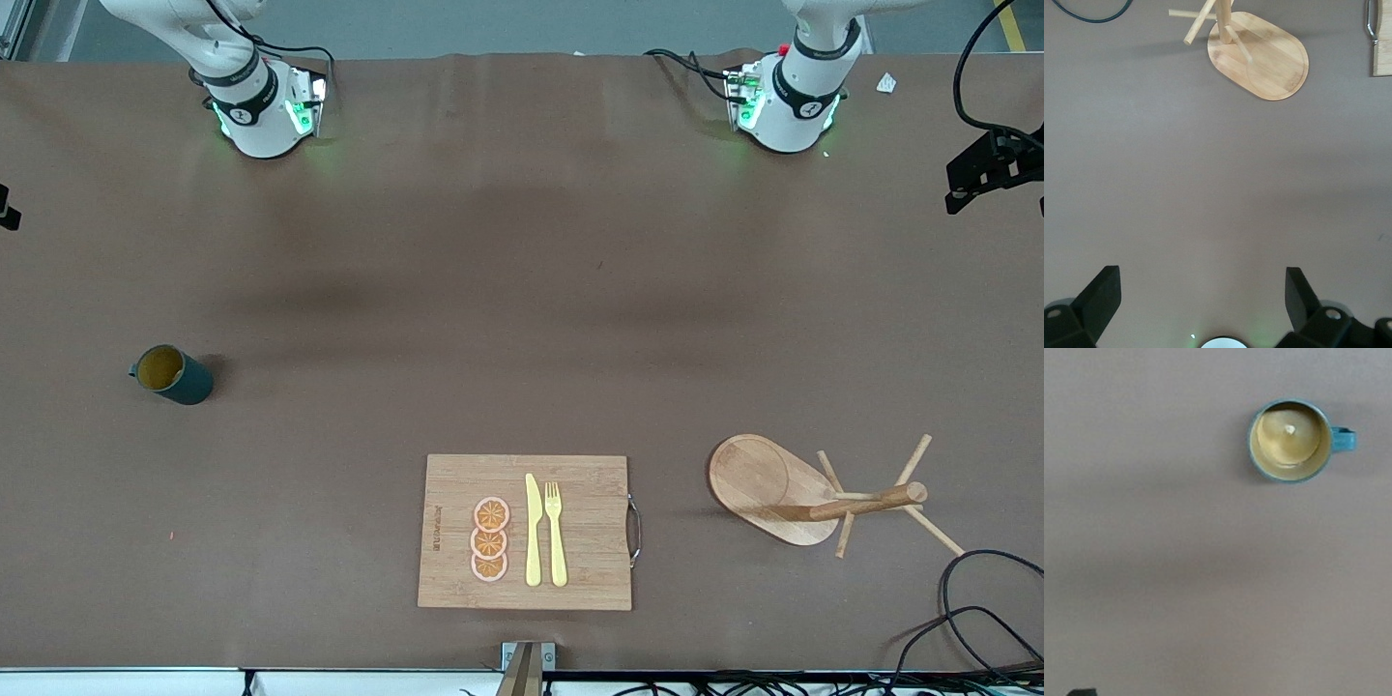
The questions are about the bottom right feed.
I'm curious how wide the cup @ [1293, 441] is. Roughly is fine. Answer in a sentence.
From the image, the width of the cup @ [1293, 441] is estimated at 0.09 meters.
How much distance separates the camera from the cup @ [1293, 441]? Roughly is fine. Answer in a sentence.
From the viewpoint of this photo, the cup @ [1293, 441] is 0.59 meters away.
